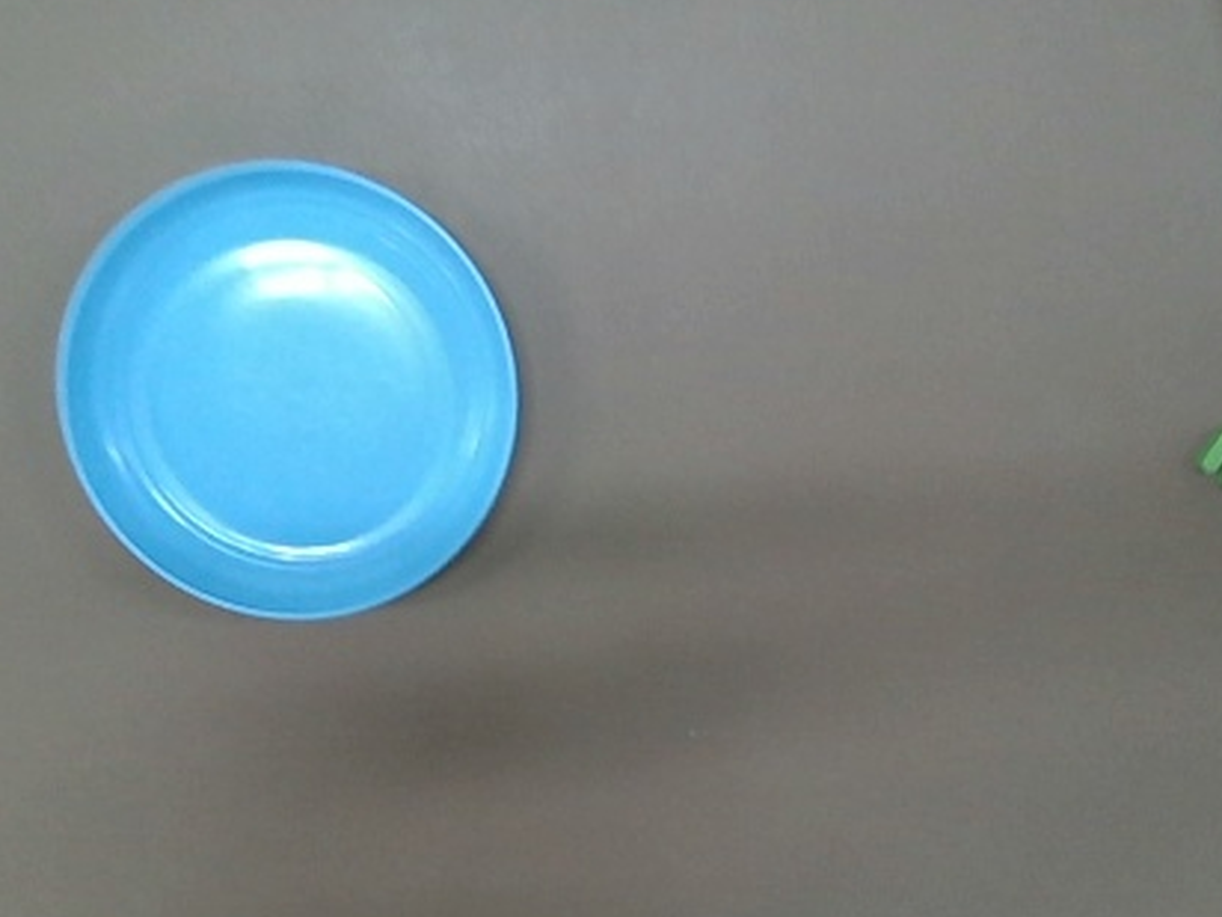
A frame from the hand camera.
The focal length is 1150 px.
Input: Looking at the picture, what's the actual width of the blue plate? Round it. Say it as you would aloud.
Output: twenty centimetres
Input: Let me know the depth of the blue plate. Round it. Say it as you would aloud.
Output: fifty-one centimetres
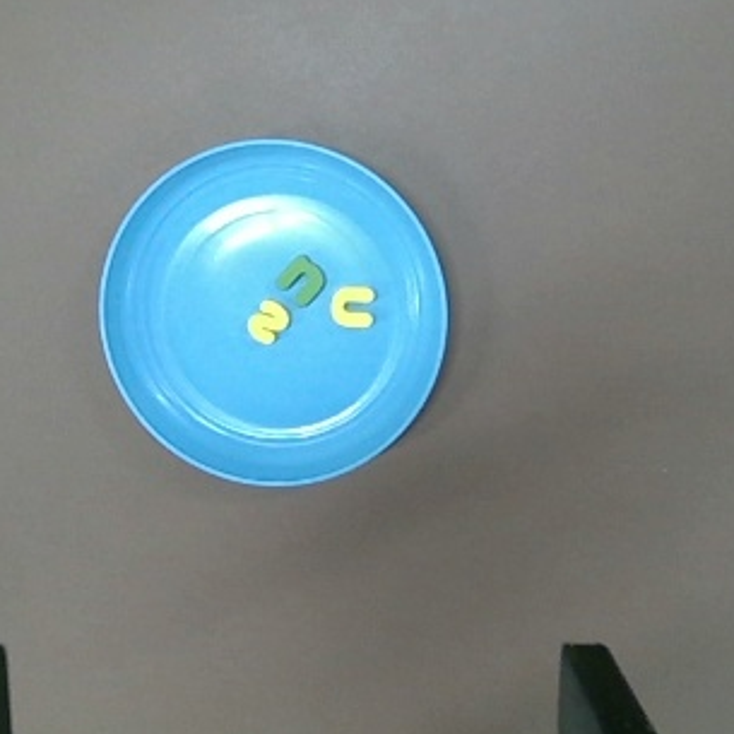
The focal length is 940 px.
Input: Let me know the depth of the blue plate. Round it. Say it as you would aloud.
Output: fifty-four centimetres
